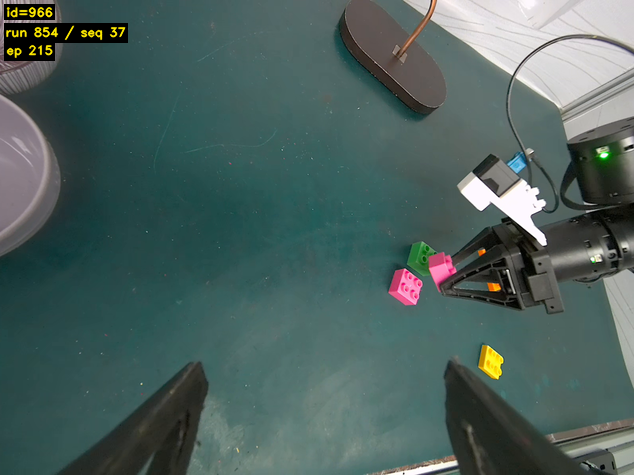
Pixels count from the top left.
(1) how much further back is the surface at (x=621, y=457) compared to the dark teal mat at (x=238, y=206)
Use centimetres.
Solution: 15.5 cm.
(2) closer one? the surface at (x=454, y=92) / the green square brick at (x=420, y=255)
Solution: The green square brick at (x=420, y=255).
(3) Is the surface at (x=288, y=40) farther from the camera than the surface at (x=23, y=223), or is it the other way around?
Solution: The surface at (x=288, y=40).
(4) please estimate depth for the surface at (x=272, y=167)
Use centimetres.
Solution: 30.8 cm.
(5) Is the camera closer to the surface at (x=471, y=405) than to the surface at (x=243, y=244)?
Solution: Yes.
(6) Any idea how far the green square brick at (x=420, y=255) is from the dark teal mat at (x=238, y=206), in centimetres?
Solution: 23.4 cm.
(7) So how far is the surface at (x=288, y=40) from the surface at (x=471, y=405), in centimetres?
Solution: 41.9 cm.
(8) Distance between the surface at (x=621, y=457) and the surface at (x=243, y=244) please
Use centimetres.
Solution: 70.1 cm.
